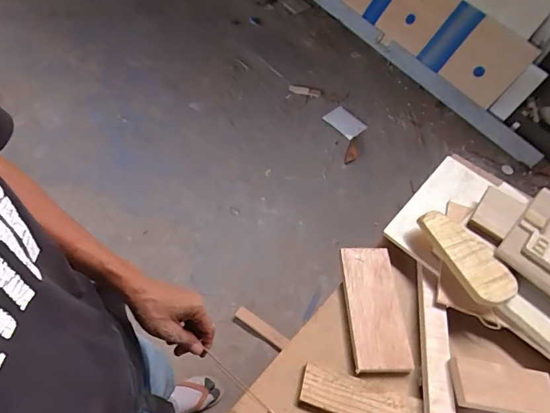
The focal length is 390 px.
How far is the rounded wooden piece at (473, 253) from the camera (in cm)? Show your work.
Opposite edges: (431, 211), (505, 302)
True size ≈ 18.6 cm
Size in pixels = √((505 − 431)² + (302 − 211)²) = 117 px
Distance from the camera = focal length × true size / size in pixels = 390 × 18.6 / 117 = 62.0 cm
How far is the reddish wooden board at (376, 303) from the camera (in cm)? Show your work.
Opposite edges: (367, 248), (385, 373)
True size ≈ 19.7 cm
Size in pixels = √((385 − 367)² + (373 − 248)²) = 126 px
Distance from the camera = focal length × true size / size in pixels = 390 × 19.7 / 126 = 61.0 cm
